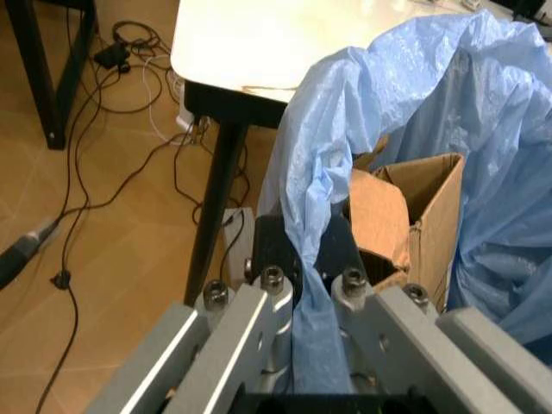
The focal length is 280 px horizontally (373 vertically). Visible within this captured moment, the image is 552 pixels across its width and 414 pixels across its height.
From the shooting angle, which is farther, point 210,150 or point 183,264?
point 210,150

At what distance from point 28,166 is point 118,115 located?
1.225 feet

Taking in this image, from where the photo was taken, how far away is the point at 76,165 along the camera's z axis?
1.087 metres

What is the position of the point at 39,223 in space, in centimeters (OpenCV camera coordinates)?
(-80.2, 3.5, 94.2)

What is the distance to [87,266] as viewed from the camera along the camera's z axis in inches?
36.22

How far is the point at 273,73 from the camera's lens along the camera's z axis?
1.275 feet

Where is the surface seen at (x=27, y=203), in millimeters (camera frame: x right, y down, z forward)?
(-861, -16, 962)

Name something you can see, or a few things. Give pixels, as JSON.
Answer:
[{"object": "brown paper bag", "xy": [415, 216]}]

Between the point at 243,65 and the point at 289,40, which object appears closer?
the point at 243,65

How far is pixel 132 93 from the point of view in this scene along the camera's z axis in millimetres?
1354

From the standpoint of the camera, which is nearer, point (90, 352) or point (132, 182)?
point (90, 352)

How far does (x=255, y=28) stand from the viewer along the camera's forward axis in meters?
0.438

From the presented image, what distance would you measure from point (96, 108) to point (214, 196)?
3.440 ft

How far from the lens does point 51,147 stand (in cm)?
108.2

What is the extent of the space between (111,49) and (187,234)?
0.938m

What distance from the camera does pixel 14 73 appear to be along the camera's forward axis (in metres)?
1.221

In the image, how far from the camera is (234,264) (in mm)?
1078

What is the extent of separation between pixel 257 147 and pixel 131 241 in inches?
26.56
